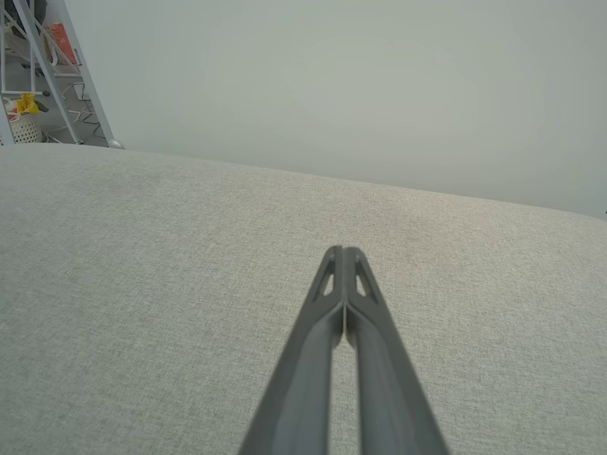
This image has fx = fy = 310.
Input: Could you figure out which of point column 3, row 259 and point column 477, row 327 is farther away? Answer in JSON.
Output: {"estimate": "point column 3, row 259"}
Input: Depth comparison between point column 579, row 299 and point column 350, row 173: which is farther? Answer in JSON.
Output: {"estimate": "point column 350, row 173"}
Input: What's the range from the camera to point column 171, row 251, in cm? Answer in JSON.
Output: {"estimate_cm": 31.5}
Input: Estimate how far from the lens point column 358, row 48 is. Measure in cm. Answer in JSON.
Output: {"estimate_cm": 52.2}
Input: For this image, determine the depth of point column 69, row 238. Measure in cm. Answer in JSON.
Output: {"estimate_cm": 33.3}
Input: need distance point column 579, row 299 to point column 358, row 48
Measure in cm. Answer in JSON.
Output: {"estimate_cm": 48.4}
